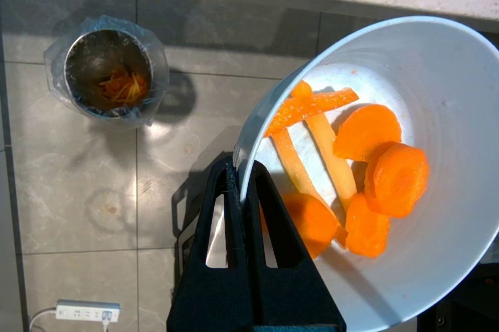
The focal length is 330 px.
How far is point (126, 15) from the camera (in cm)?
93.2
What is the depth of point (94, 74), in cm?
85.4
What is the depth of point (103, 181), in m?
1.043
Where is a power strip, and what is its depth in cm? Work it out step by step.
Pixel: (72, 309)
Endpoints: (55, 309), (119, 313)
Span in the image = sqrt((119 - 55)**2 + (313 - 309)**2) = 64 px
Physical span ~ 21.0 cm
Distance from the camera = focal length * physical span / span in the image = 330 * 21.0 / 64 = 108.3 cm
